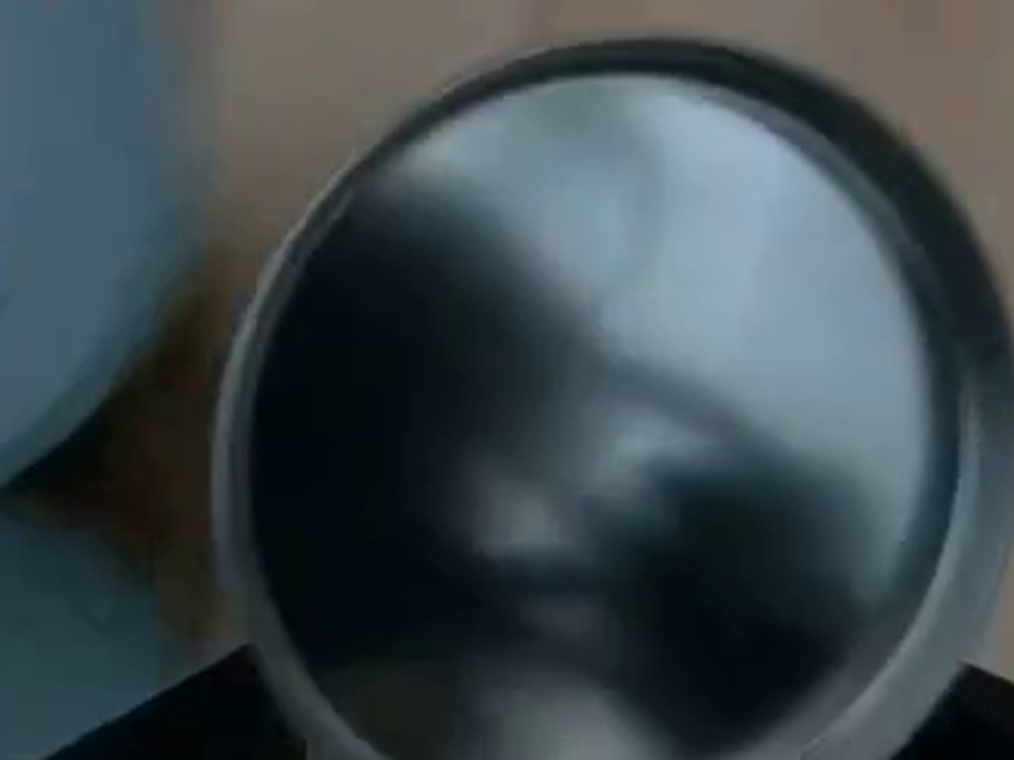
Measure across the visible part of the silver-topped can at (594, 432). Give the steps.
Physical size ≈ 6.2 cm
Edge pixels: (328, 194), (917, 722)
Apparent size = √((917 − 328)² + (722 − 194)²) = 791 px
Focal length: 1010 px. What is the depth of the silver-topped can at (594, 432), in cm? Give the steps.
Distance = focal length × physical size ÷ apparent size = 1010 × 6.2 ÷ 791 = 7.9 cm
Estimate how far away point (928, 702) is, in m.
0.079
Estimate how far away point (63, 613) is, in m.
0.115
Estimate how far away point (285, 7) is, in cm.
15.7
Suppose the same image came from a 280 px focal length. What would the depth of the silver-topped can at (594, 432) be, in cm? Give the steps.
Distance = focal length × physical size ÷ apparent size = 280 × 6.2 ÷ 791 = 2.2 cm
